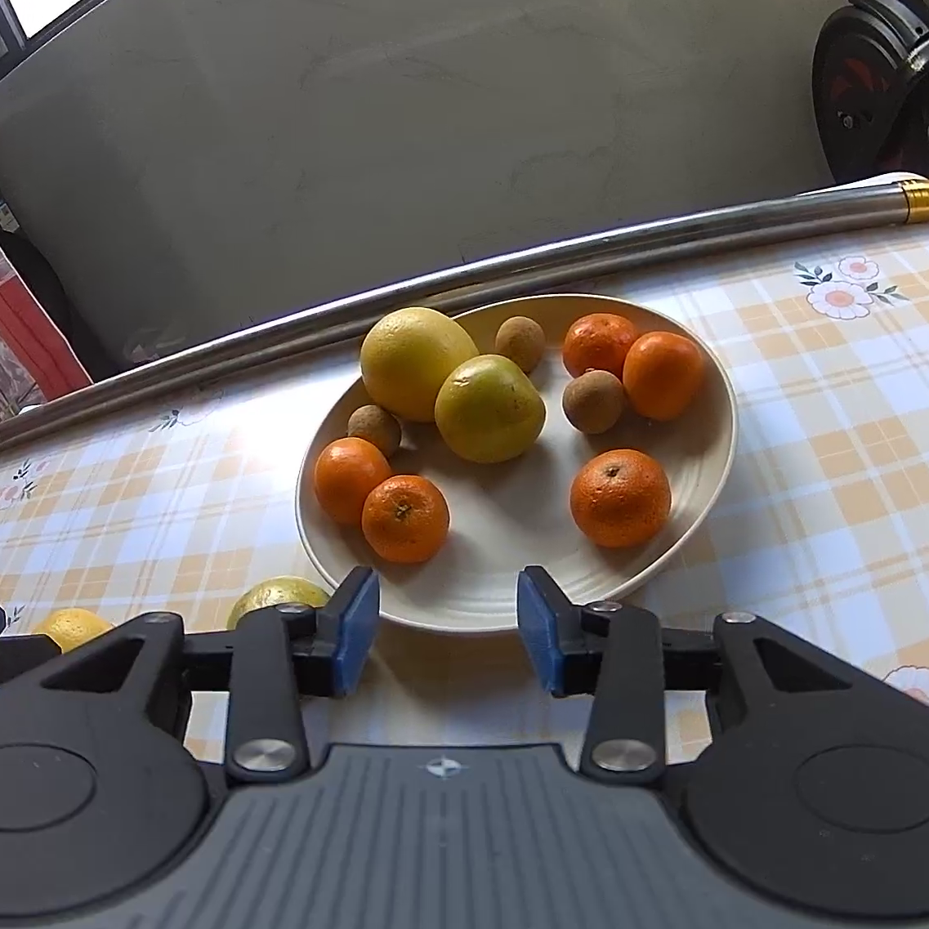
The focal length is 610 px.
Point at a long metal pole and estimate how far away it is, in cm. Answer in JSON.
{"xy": [554, 265], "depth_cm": 36.6}
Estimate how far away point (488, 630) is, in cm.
19.0
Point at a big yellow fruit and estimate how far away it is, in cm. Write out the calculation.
Location: (413, 349)
Endpoints: (381, 405), (441, 314)
Size in pixels = √((441 - 381)² + (405 - 314)²) = 109 px
Real size ≈ 5.3 cm
Depth = focal length · real size / size in pixels = 610 · 5.3 / 109 = 29.7 cm
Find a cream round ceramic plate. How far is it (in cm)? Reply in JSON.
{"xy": [509, 511], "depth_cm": 25.6}
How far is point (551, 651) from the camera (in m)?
0.095
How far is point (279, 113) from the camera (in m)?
1.186
